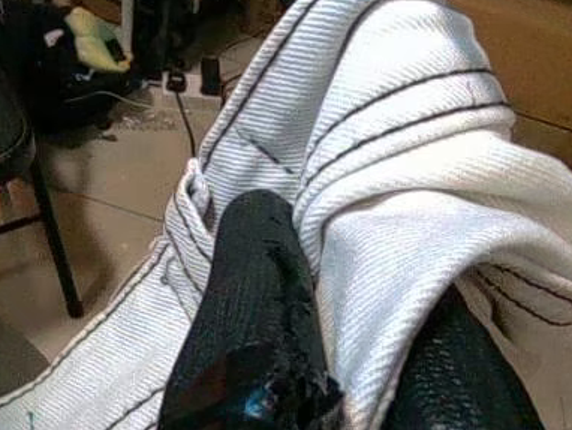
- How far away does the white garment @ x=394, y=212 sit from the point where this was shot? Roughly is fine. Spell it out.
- Seven centimetres.
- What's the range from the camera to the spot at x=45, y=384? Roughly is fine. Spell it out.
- Thirteen centimetres.
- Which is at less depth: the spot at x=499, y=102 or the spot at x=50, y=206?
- The spot at x=499, y=102.
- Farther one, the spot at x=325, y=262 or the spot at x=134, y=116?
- The spot at x=134, y=116.
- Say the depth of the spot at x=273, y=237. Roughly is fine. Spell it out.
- Seven centimetres.
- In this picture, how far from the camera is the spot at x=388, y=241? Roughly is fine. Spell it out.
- Seven centimetres.
